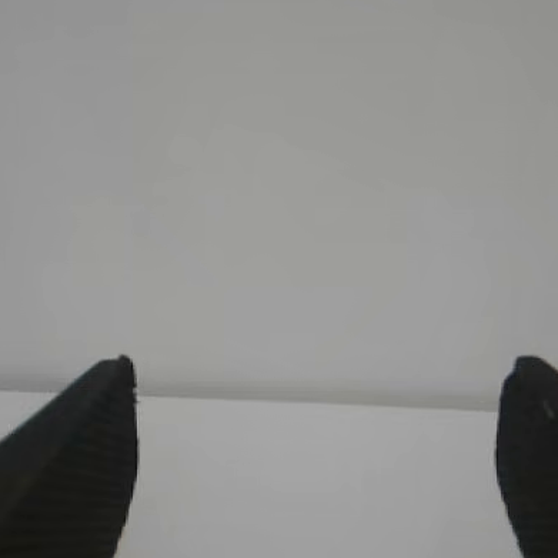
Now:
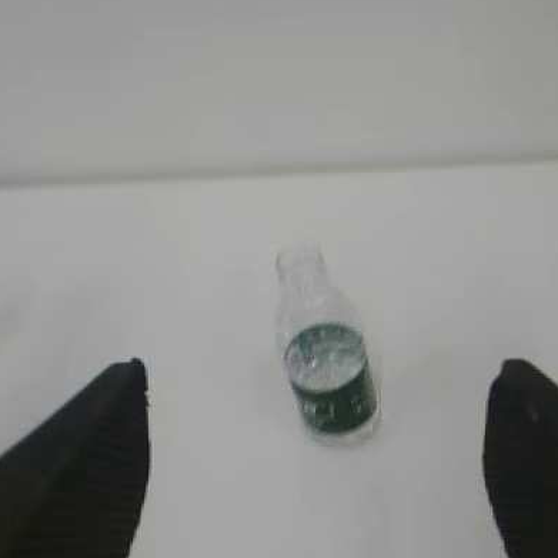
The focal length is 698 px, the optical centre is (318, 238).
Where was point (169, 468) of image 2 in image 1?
out of view
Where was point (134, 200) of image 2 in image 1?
[195, 407]
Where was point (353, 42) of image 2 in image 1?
[479, 224]
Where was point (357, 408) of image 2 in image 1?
out of view
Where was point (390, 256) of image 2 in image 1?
hidden
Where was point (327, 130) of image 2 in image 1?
[440, 334]
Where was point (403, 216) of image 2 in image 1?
hidden
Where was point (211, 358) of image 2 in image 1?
out of view
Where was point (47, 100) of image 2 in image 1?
[109, 280]
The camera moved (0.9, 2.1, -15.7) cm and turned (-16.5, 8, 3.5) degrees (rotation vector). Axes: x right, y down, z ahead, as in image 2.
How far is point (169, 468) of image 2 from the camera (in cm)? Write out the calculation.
Match in image 1: out of view, so can't triangulate
Depth ≈ 52.9 cm
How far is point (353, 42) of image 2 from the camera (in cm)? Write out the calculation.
Match in image 1: (479, 224)
Lens distortion: small
With the camera's turn undone = (479, 224) rotated by (16.5, -8, -3.5) degrees = (376, 11)
Shift in y = 11 − 42 = -31 px
Pixels from centre = 11 − 238 = -227 px
Depth = (focal length × move down − pixels from centre × move ahead) ÷ shift = (698 × 2.1 − (-227) × (-15.7)) ÷ (-31) = (1465.8 − 3563.9) ÷ (-31) = -2098.1 ÷ (-31) = 67.7 cm
